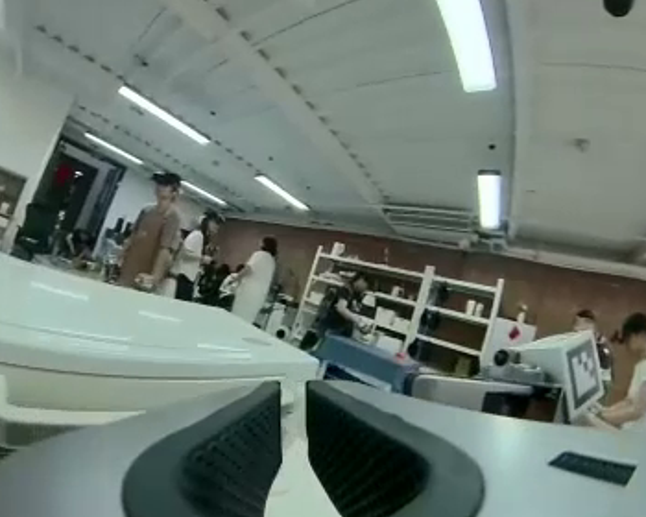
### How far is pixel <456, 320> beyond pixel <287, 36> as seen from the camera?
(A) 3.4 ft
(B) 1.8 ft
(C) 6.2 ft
C

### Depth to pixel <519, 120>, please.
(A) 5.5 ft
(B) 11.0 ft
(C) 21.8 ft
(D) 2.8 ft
A

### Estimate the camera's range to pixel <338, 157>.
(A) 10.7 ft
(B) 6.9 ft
A

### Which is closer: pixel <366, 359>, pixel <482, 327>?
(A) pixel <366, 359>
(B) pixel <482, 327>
A

